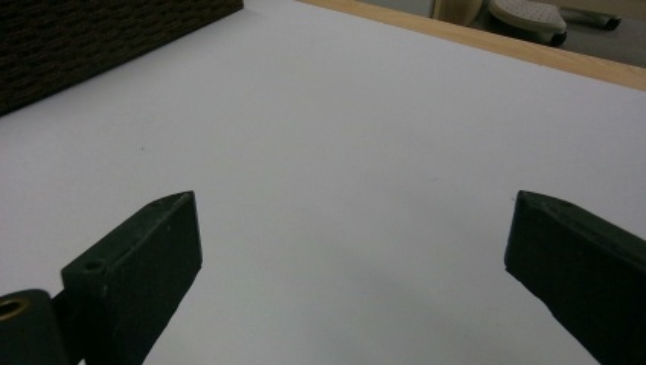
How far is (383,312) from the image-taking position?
0.626 feet

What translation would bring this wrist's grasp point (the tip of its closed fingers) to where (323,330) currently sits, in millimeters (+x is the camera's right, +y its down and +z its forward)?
(-8, 77, 74)

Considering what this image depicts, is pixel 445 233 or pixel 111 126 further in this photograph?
pixel 111 126

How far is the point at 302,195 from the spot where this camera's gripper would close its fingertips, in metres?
0.144

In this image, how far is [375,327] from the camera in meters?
0.185

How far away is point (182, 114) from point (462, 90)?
0.287 m

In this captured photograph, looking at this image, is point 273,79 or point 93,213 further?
point 273,79

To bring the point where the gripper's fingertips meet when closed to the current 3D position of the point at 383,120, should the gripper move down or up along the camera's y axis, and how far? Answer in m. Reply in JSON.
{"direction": "up", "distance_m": 0.064}

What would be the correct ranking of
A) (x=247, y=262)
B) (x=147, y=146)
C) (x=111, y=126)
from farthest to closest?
1. (x=111, y=126)
2. (x=147, y=146)
3. (x=247, y=262)

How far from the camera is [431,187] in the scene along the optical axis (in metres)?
0.252

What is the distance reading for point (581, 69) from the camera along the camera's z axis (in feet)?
1.243

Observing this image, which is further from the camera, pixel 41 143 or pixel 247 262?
pixel 41 143

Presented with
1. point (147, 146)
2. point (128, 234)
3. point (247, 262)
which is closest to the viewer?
point (128, 234)

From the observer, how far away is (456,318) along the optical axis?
18.6cm

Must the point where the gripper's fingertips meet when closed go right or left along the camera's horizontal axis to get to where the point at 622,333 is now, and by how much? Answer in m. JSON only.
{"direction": "right", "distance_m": 0.051}

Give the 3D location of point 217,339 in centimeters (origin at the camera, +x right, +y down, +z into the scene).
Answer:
(-5.9, 8.9, 18.6)

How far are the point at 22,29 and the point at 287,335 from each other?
401 mm

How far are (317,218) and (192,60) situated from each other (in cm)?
30.1

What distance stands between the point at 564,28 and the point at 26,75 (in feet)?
6.076

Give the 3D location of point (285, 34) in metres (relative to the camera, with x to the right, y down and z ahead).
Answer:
(-0.050, -0.202, 0.450)

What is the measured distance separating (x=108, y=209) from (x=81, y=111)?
0.541 ft

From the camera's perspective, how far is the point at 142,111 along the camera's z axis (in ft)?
1.139

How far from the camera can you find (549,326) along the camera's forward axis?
180mm

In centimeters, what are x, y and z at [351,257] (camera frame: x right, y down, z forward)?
(1.9, 4.9, 21.6)

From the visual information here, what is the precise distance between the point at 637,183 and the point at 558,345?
154 millimetres

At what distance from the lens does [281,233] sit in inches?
9.14

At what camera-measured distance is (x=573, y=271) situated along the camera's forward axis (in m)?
0.075
